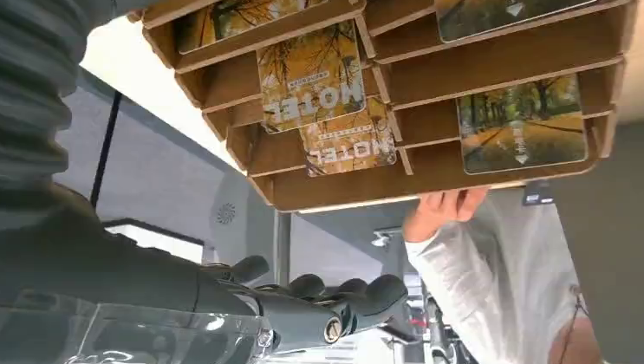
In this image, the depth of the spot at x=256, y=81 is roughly 8 in.
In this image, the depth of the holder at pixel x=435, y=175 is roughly 9 in.
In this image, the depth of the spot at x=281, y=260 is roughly 79 in.
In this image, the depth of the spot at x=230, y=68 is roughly 9 in.
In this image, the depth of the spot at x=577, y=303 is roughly 30 in.
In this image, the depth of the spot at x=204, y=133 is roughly 17 in.
